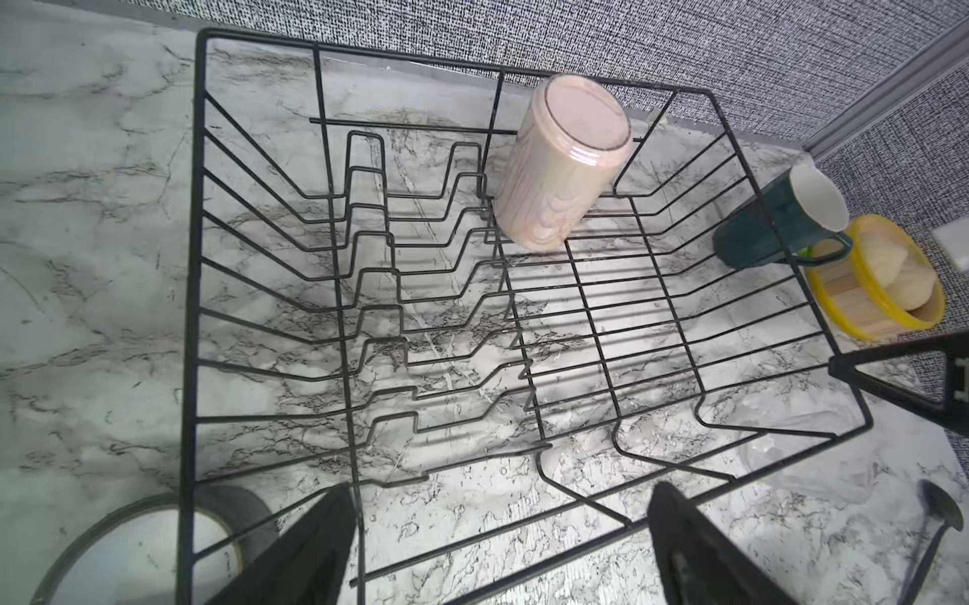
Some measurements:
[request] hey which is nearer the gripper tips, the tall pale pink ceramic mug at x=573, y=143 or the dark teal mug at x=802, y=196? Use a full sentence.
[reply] Considering the tall pale pink ceramic mug at x=573, y=143 and the dark teal mug at x=802, y=196, the one nearest the gripper tips turns out to be the tall pale pink ceramic mug.
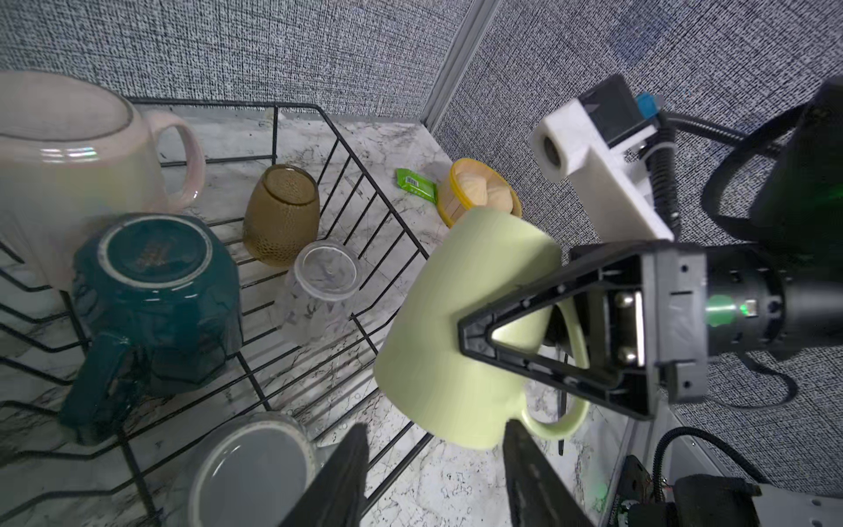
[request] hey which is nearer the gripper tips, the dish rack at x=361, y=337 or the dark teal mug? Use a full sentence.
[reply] Considering the dish rack and the dark teal mug, the one nearest the gripper tips turns out to be the dark teal mug.
